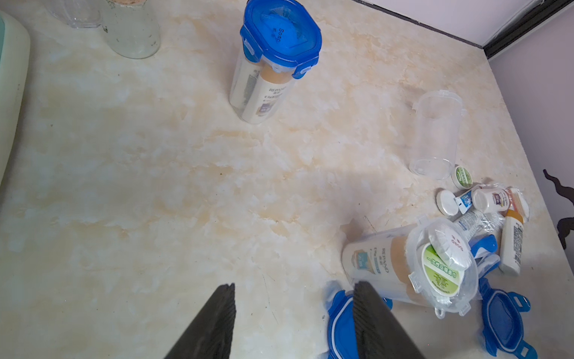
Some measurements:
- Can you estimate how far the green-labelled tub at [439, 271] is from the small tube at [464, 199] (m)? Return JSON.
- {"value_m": 0.301}
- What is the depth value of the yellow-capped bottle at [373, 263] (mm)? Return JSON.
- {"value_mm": 299}
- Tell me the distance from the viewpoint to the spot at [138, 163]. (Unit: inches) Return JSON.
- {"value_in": 11.9}
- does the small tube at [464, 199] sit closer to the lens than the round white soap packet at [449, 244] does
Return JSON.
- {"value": false}
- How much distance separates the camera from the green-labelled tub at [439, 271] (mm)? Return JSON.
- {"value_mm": 240}
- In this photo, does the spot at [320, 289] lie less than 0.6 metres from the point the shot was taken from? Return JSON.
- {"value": true}
